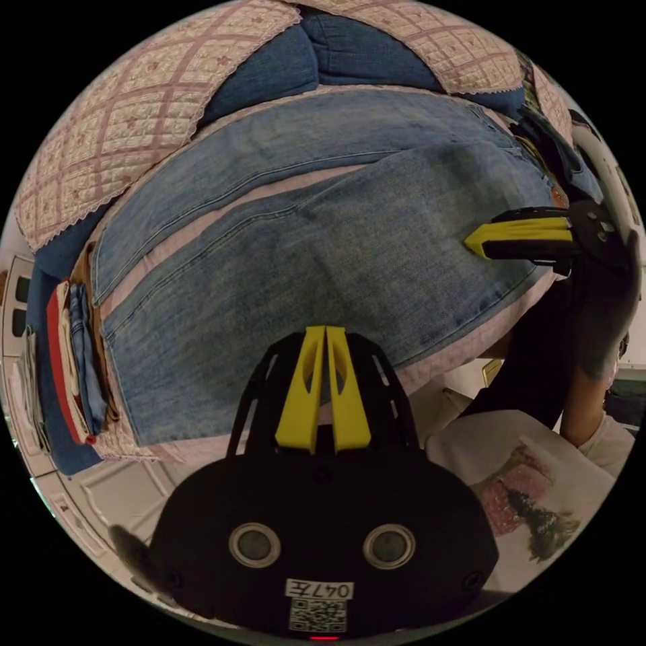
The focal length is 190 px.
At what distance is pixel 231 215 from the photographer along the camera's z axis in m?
0.237

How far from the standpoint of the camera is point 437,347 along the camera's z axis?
226 millimetres

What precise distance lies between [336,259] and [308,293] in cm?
5.6

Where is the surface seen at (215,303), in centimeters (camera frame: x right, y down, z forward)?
(-15.2, -3.5, 23.6)

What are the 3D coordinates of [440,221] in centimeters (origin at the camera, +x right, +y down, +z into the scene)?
(17.8, -16.5, 23.2)

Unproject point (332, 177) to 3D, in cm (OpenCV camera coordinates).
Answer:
(1.1, -23.9, 24.5)

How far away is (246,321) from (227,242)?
0.121 meters

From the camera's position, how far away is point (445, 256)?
0.231m

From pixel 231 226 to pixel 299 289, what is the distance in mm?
145

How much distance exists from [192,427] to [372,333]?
31.3cm

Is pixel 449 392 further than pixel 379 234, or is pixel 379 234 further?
pixel 449 392

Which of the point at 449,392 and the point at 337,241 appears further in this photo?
the point at 449,392

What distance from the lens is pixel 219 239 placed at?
237mm

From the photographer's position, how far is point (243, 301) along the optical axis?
236 mm

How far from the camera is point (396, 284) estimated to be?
231mm

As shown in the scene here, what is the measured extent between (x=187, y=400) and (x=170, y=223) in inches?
12.27

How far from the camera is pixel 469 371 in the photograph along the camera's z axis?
889 millimetres

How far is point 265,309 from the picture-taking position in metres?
0.235

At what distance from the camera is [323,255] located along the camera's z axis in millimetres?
234

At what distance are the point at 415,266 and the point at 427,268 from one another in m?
0.019
